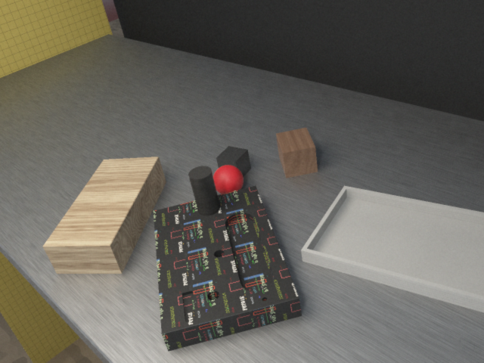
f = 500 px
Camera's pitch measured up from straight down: 56°
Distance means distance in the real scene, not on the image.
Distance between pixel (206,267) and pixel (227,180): 6.2 inches
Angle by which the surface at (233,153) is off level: 0°
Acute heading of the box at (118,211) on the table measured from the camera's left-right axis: 81°
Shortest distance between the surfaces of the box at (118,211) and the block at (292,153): 6.9 inches
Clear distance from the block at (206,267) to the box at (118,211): 0.8 inches
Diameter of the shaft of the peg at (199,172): 1.1 inches
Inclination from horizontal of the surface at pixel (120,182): 0°
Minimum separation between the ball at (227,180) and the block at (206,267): 0.6 inches
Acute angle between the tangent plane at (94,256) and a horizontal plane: 90°
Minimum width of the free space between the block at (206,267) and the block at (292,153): 2.5 inches
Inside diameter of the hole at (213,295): 0.5 inches
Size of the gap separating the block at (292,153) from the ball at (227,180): 2.4 inches
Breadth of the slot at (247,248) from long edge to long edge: 1.4 inches
